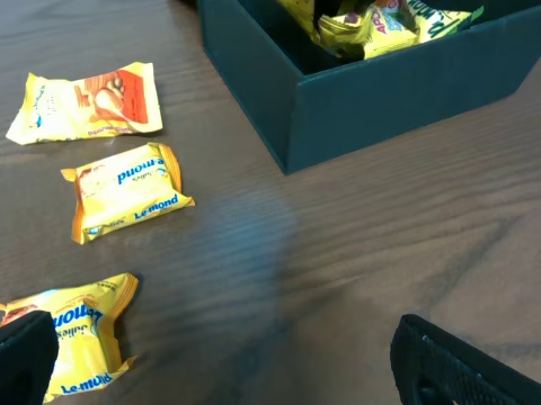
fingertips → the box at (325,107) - 167 millimetres
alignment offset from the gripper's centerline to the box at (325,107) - 63 millimetres right and 27 millimetres up
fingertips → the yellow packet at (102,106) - 233 millimetres
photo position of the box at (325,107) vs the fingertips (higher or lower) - higher
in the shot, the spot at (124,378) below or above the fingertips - below
